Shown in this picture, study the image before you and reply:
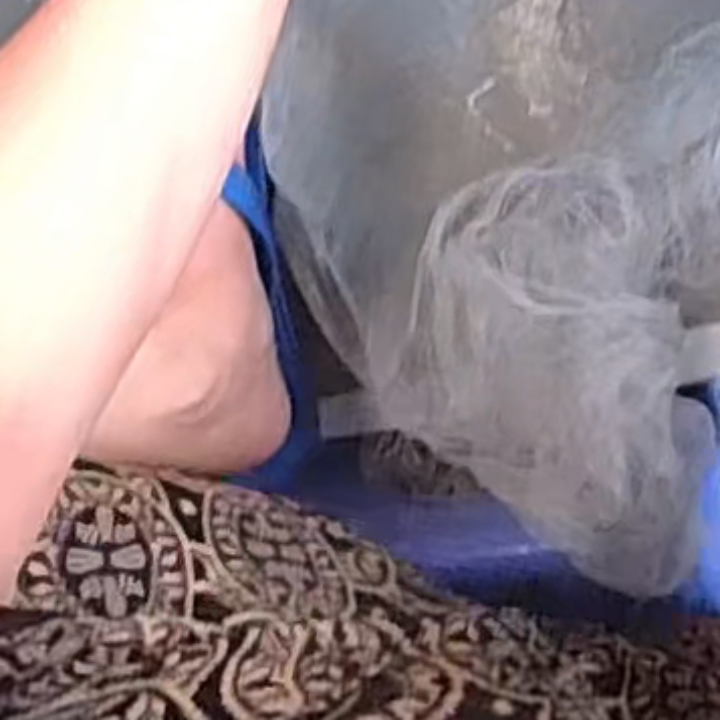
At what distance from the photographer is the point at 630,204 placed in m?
0.495

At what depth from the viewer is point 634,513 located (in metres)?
0.463

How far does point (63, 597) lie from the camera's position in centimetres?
38.0

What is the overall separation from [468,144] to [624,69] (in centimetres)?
7.8

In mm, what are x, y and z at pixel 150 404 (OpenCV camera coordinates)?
(-84, 17, 510)

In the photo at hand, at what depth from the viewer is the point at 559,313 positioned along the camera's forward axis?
456 millimetres

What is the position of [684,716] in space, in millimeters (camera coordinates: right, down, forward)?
(108, 116, 410)

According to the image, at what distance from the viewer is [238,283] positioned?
538 millimetres

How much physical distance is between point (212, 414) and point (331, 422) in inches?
3.80

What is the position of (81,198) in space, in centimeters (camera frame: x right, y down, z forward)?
(-7.4, -4.4, 33.0)

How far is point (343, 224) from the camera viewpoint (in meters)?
0.545

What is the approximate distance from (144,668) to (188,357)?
0.520 feet

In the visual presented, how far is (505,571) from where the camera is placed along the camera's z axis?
0.552m

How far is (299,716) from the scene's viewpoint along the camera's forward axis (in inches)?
16.32

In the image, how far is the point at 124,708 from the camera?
389 millimetres

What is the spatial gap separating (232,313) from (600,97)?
0.621ft
